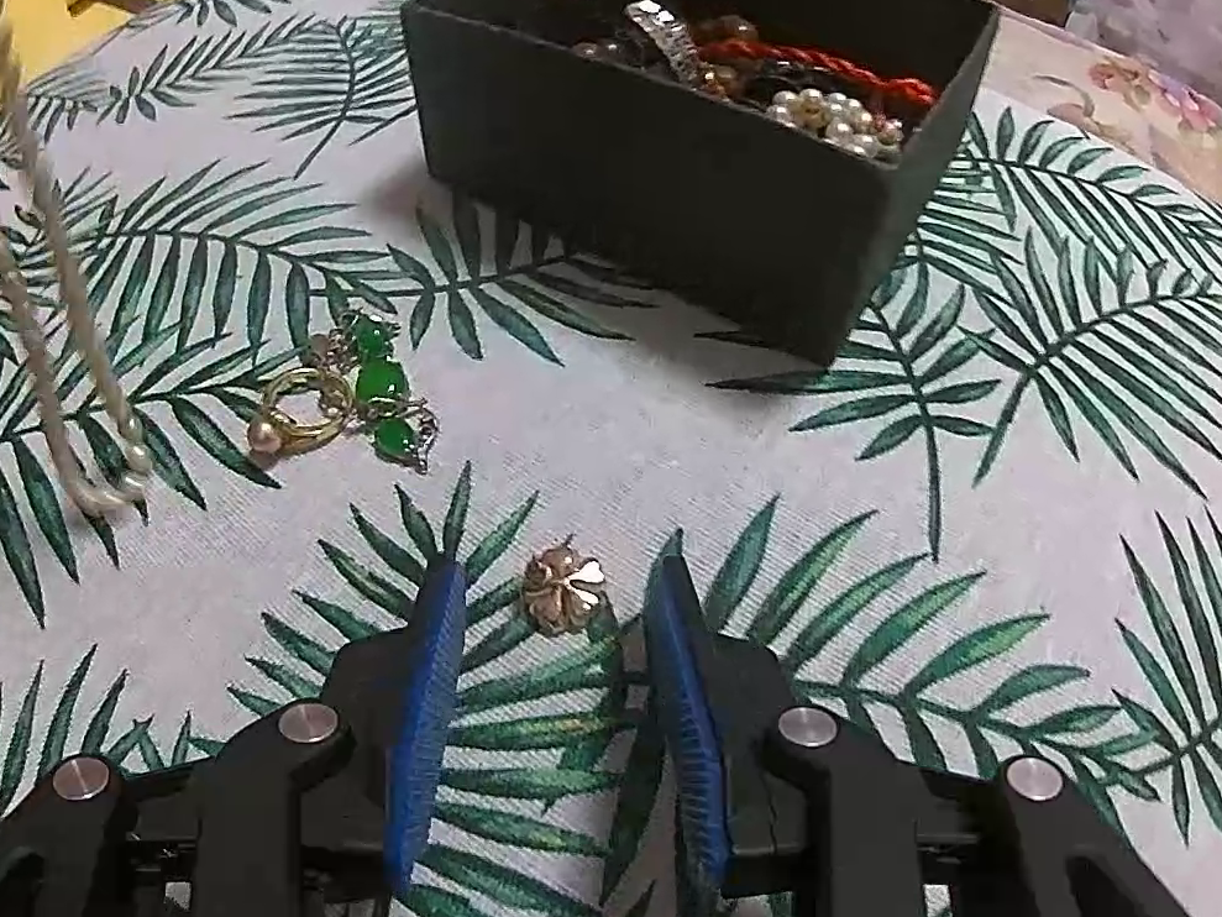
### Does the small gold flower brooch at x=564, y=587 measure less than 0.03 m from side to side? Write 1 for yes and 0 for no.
1

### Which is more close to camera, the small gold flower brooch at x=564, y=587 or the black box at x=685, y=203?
small gold flower brooch

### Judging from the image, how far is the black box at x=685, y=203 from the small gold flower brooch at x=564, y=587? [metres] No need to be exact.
0.08

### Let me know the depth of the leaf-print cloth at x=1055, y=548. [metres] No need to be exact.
0.14

